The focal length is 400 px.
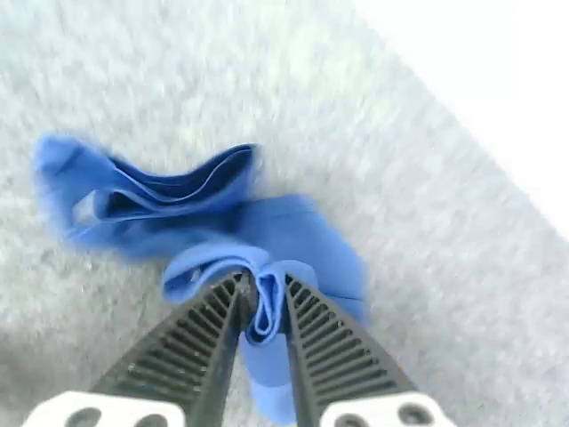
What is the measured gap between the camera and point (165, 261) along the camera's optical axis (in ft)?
1.10

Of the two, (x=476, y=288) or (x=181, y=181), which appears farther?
(x=476, y=288)

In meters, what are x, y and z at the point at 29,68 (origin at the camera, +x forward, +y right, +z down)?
(0.350, -0.230, -0.127)

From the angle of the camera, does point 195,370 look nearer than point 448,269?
Yes

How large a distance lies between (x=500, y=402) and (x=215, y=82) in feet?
1.32

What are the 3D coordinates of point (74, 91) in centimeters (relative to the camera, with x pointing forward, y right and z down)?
(35.4, -19.2, -10.8)

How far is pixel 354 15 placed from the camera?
44.7 cm

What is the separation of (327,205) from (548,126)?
8.93 inches

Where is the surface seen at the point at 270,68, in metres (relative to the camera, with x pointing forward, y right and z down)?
(0.406, -0.022, -0.147)

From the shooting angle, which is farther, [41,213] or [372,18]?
[372,18]

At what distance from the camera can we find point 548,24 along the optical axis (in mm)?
332

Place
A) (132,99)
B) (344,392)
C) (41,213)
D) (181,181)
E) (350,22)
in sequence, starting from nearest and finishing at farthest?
(344,392) < (181,181) < (41,213) < (132,99) < (350,22)

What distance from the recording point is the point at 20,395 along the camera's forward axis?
0.29 m

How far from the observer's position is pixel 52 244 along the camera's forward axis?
319 millimetres

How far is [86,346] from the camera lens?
0.31m

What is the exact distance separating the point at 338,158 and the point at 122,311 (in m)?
0.24

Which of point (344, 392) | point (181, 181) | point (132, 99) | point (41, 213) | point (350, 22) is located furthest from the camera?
point (350, 22)

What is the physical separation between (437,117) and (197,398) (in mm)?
424

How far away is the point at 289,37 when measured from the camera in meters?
0.42

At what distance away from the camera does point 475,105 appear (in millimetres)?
432

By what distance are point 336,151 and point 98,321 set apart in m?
0.26

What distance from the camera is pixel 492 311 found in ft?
1.29

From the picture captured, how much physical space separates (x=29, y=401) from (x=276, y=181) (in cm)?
25.7
